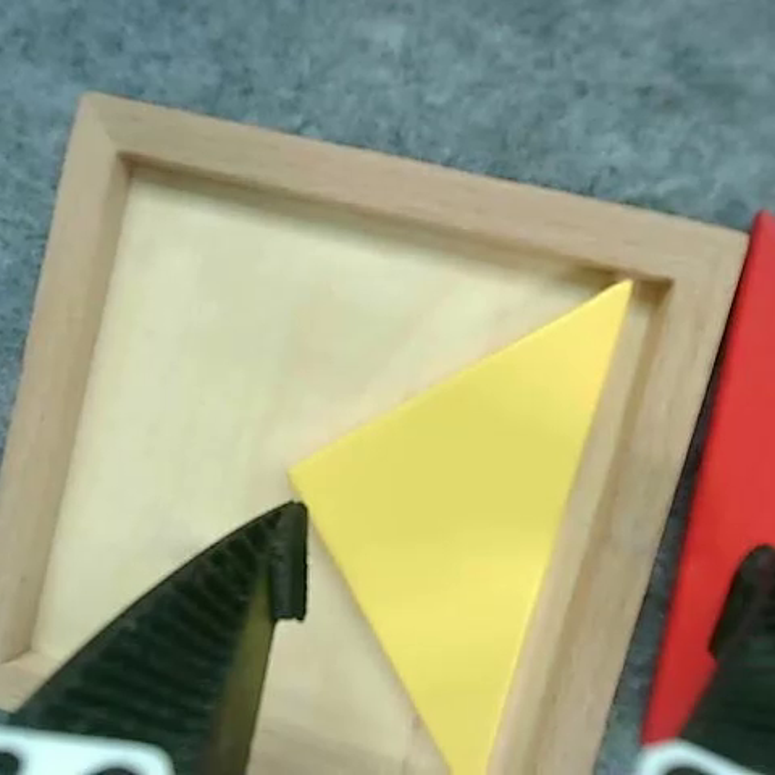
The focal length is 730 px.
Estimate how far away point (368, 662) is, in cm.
13.5
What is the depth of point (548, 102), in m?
0.131
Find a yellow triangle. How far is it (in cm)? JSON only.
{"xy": [469, 502], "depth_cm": 12.6}
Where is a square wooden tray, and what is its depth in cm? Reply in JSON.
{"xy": [83, 323], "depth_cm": 14.2}
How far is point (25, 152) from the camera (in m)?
0.147
